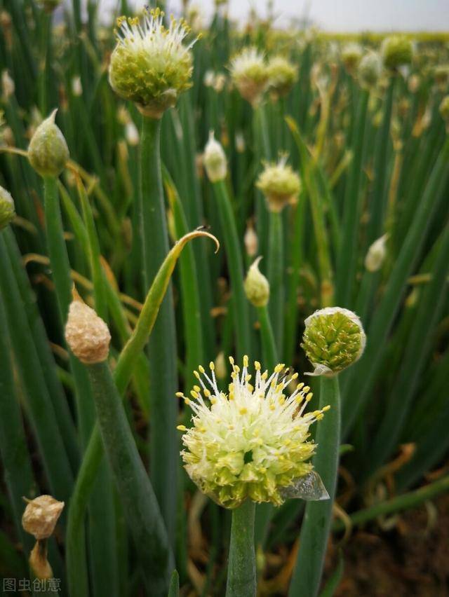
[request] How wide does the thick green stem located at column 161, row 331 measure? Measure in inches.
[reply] Approximately 0.5 in.
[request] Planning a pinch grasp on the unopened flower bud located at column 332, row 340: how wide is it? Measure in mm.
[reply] Approximately 24 mm.
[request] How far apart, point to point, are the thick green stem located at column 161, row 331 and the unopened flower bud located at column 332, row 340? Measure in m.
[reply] Approximately 0.100 m.
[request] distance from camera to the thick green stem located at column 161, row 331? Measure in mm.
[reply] Approximately 386 mm.
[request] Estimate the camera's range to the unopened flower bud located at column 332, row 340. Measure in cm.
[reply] Approximately 31.6 cm.
